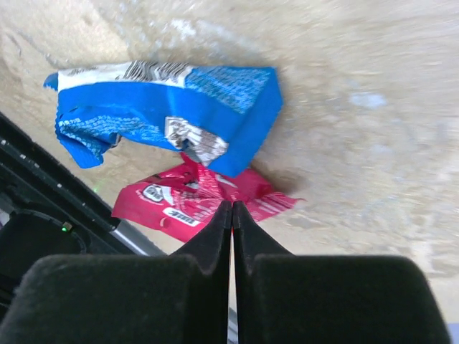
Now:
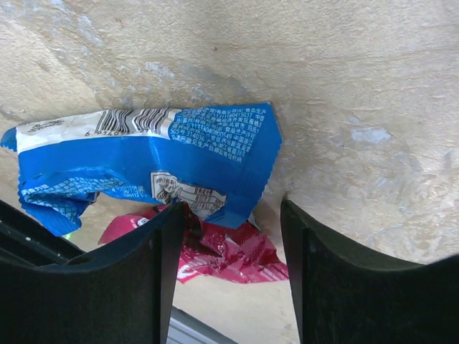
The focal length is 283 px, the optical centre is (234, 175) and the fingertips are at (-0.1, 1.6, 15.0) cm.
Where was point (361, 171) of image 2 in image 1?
[358, 136]
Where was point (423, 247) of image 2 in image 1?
[418, 223]
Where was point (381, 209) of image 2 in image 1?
[378, 178]
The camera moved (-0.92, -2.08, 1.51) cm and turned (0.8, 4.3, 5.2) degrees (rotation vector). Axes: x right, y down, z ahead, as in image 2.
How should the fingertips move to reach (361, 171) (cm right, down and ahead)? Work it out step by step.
In image 1: (358, 136)
Lens distortion: small
With the camera's turn undone = (358, 136) rotated by (-0.8, -4.3, -5.2) degrees = (330, 131)
Disparity in y = 131 - 171 = -40 px
Pixels from centre = 131 - 175 = -44 px
Depth = (focal length · move down - pixels from centre · move ahead) / disparity = (283 · (-2.08) - (-44) · 1.51) / (-40) = (-588.64 - (-66.44)) / (-40) = -522.2 / (-40) = 13.1 cm
Right of the camera = (x - centre x) · depth / focal length = (361 - 234) · 13.1 / 283 = 5.9 cm
Down from the camera = (y - centre y) · depth / focal length = (171 - 175) · 13.1 / 283 = -0.2 cm
From the fingertips = (right, down, depth) - fingertips = (5.9, -0.2, 13.1) - (-0.1, 1.6, 15.0) = (6.0, -1.8, -1.9) cm
Between the fingers? no
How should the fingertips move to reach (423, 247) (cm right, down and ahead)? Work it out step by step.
In image 1: (418, 223)
Lens distortion: small
With the camera's turn undone = (418, 223) rotated by (-0.8, -4.3, -5.2) degrees = (393, 210)
Disparity in y = 210 - 247 = -37 px
Pixels from centre = 210 - 175 = 35 px
Depth = (focal length · move down - pixels from centre · move ahead) / disparity = (283 · (-2.08) - 35 · 1.51) / (-37) = (-588.64 - 52.85) / (-37) = -641.49 / (-37) = 17.3 cm
Right of the camera ≈ 11.7 cm
Down from the camera ≈ 4.5 cm
From the fingertips = (right, down, depth) - fingertips = (11.7, 4.5, 17.3) - (-0.1, 1.6, 15.0) = (11.8, 2.9, 2.3) cm
Between the fingers? no
